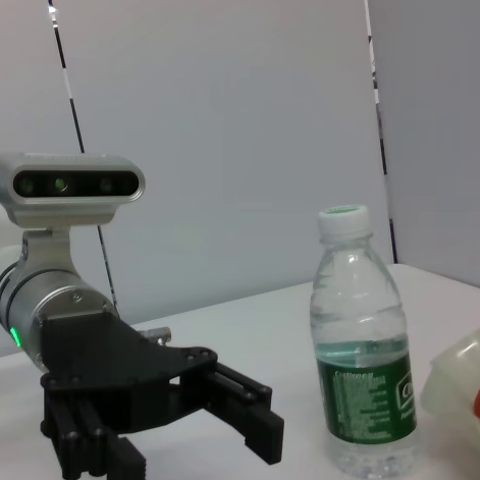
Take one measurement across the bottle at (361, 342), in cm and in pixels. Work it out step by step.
Actual size ≈ 5.8 cm
Opposite edges: (314, 350), (407, 335)
Size in pixels = √((407 - 314)² + (350 - 335)²) = 94 px
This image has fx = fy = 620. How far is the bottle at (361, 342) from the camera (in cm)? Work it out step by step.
Distance = focal length × actual size / size in pixels = 620 × 5.8 / 94 = 38.3 cm
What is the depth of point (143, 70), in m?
0.770
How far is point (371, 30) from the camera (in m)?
0.806
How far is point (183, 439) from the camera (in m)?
0.505
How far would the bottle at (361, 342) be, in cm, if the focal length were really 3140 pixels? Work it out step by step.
Distance = focal length × actual size / size in pixels = 3140 × 5.8 / 94 = 193.7 cm
